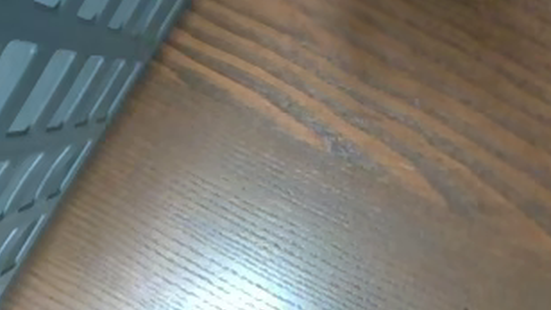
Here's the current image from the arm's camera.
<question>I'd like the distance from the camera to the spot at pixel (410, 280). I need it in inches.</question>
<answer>About 10.5in.</answer>
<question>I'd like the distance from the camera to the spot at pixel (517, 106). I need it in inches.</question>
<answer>About 10.1in.</answer>
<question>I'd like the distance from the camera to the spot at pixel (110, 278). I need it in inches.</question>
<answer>About 11.4in.</answer>
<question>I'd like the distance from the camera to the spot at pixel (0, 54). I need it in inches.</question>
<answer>About 5.2in.</answer>
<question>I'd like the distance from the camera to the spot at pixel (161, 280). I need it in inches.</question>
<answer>About 11.2in.</answer>
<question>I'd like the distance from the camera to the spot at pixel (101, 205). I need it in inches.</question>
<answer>About 11.3in.</answer>
